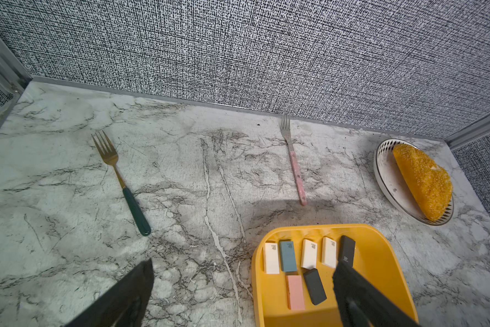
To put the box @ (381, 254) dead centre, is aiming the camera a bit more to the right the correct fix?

Yes.

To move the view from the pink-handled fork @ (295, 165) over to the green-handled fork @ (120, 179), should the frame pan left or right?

Left.

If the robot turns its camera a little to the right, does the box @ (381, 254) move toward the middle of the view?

Yes.

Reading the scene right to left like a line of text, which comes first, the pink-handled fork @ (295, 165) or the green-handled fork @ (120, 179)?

The pink-handled fork.

